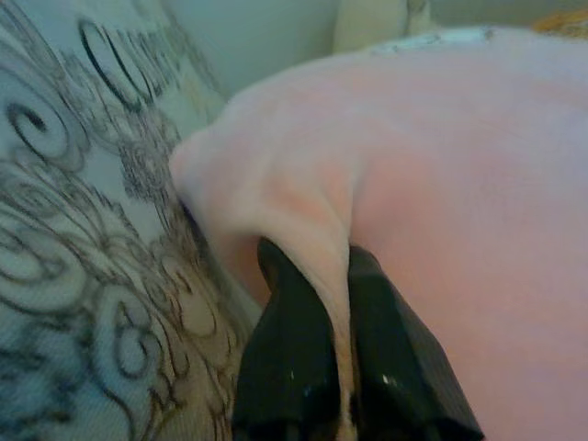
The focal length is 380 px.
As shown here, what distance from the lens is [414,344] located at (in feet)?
0.198

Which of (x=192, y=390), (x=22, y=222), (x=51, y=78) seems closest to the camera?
(x=22, y=222)

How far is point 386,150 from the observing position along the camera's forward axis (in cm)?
12.1

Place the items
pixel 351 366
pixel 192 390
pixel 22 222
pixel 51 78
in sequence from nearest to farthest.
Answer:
pixel 351 366 → pixel 22 222 → pixel 192 390 → pixel 51 78

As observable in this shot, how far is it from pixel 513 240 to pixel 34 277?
12.2cm

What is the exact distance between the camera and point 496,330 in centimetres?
9.0

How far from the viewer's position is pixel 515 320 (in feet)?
0.304

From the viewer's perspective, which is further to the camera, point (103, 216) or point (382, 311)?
point (103, 216)

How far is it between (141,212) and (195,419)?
0.251 feet

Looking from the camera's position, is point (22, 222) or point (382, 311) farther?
point (22, 222)

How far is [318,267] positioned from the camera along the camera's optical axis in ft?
0.234

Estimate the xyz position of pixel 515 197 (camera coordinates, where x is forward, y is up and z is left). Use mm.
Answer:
(117, 8, -69)

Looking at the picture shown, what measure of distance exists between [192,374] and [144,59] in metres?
0.218

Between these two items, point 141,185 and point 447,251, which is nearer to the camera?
point 447,251

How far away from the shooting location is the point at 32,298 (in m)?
0.076

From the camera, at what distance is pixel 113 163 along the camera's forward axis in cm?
14.6

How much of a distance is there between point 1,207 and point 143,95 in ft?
0.521

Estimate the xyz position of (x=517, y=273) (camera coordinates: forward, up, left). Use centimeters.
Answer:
(10.1, -1.4, -6.0)

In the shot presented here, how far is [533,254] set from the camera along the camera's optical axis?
105 mm

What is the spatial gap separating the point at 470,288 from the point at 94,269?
0.320 ft

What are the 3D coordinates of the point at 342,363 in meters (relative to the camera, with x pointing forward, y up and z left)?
(0.063, -0.024, -0.008)

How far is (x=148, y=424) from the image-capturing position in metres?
0.086
